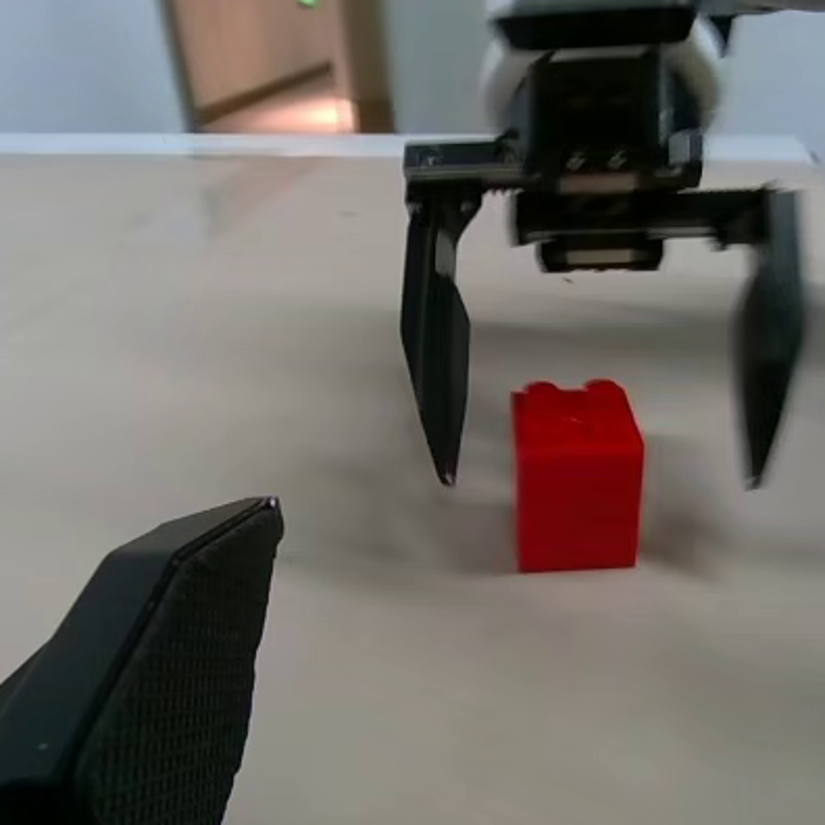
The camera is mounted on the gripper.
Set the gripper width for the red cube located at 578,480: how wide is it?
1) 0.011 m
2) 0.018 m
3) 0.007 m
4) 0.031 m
4)
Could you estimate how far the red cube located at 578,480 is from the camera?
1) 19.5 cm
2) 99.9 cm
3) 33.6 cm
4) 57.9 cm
1)
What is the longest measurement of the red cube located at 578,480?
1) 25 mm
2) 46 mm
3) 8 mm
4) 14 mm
2)
